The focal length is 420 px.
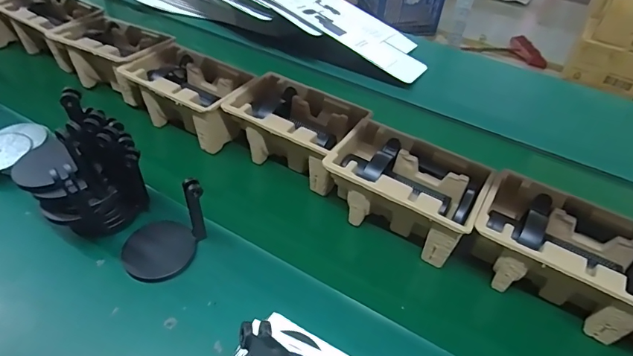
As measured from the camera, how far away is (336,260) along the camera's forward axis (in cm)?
73.0

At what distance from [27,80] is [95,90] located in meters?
0.384

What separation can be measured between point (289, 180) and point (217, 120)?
16.4 cm

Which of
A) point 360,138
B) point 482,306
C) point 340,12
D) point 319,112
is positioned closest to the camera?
point 482,306

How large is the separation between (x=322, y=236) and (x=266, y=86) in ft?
0.962

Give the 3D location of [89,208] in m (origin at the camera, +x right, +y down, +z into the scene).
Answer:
(-0.311, 0.042, 0.570)

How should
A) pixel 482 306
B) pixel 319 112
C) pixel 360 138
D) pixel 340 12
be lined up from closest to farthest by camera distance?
pixel 482 306 < pixel 360 138 < pixel 319 112 < pixel 340 12

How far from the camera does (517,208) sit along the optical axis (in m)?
0.610

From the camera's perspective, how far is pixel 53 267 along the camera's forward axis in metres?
0.568

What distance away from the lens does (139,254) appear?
1.934ft

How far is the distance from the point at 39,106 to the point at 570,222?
1278mm

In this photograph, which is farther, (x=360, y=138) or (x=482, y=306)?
(x=360, y=138)

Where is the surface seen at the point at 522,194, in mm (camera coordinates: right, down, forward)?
(300, 23, 607)

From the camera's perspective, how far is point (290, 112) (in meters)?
0.754

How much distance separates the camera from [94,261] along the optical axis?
0.579 metres

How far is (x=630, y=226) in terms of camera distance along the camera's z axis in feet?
1.885

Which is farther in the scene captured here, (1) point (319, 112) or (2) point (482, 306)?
(1) point (319, 112)

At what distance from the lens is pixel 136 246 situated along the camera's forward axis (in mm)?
598

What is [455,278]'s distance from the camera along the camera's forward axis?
0.619m

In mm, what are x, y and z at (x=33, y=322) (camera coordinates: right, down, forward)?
(-353, 180, 518)

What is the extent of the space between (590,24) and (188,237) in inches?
71.87

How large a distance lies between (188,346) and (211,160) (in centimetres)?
39.0

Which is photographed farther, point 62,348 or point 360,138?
point 360,138
